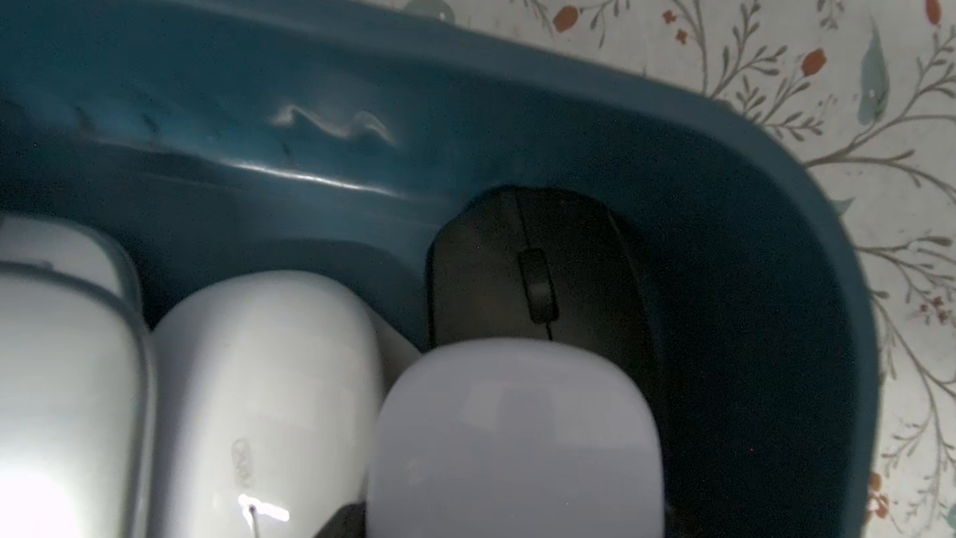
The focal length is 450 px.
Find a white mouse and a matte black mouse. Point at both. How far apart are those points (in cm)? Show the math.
White mouse: at (515, 501), depth ≈ 8.3 cm
Matte black mouse: at (532, 272), depth ≈ 11.2 cm
Offset across the image ≈ 4.0 cm
Depth offset = 11.2 - 8.3 = 2.9 cm
Straight-line distance = √(offset across the image² + depth offset²) = √(4.0² + 2.9²) = 4.9 cm
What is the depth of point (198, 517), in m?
0.096
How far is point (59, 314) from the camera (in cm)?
7.6
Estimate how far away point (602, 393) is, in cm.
8.6
